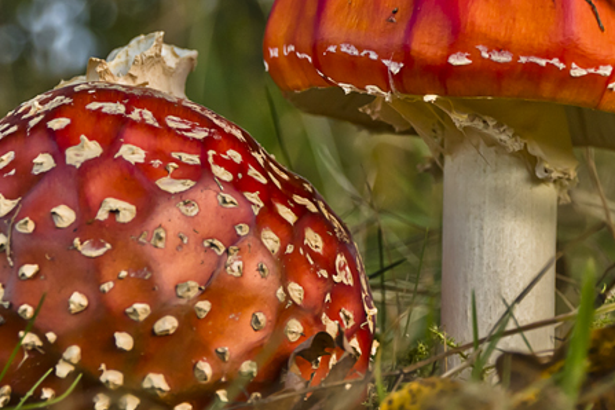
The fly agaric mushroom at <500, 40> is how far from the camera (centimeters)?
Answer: Around 22.7 cm
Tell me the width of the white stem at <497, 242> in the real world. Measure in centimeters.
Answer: Around 2.7 cm
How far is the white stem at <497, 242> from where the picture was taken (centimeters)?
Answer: Around 27.2 cm
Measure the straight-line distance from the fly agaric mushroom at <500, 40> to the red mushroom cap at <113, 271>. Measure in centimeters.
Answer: Around 8.6 cm
